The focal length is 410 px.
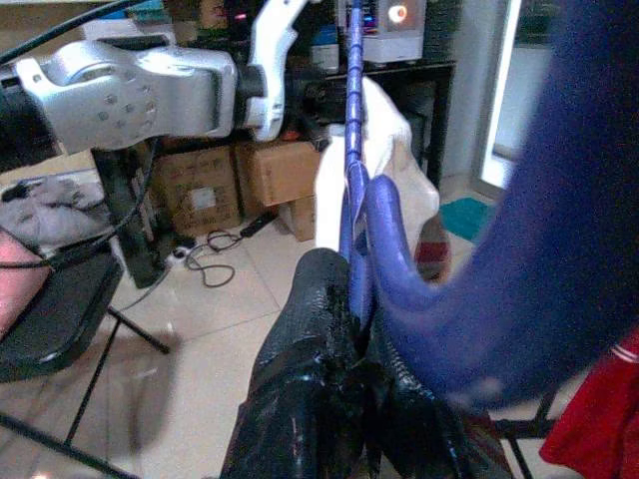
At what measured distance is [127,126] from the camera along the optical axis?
0.258 m

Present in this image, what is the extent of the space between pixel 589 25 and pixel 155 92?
26.0 centimetres

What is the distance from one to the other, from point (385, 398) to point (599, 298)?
0.105 ft

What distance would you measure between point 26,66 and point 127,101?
0.054 m

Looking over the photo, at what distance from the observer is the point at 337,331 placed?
0.222 ft

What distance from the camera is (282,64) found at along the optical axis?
27.8cm

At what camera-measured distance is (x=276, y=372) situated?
0.207ft

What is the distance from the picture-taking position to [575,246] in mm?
45

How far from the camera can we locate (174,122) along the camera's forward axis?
27.3 centimetres

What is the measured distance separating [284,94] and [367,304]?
0.800 ft

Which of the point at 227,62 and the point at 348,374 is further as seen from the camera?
the point at 227,62

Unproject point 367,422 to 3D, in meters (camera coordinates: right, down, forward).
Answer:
(0.008, 0.029, 0.062)

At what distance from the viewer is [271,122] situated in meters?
0.290

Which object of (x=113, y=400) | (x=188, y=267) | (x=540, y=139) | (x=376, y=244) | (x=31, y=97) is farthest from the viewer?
(x=188, y=267)

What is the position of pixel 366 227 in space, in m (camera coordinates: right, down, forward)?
(0.009, -0.002, 0.077)

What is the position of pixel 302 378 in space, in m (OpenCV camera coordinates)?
(-0.002, 0.021, 0.059)

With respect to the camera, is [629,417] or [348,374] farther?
[629,417]

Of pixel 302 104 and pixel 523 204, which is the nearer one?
pixel 523 204

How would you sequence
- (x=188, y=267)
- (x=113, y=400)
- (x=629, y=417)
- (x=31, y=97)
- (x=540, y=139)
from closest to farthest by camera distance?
(x=540, y=139) → (x=31, y=97) → (x=629, y=417) → (x=113, y=400) → (x=188, y=267)

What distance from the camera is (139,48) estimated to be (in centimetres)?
26.4

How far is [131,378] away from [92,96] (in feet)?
3.511

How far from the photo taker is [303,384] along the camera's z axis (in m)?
0.059
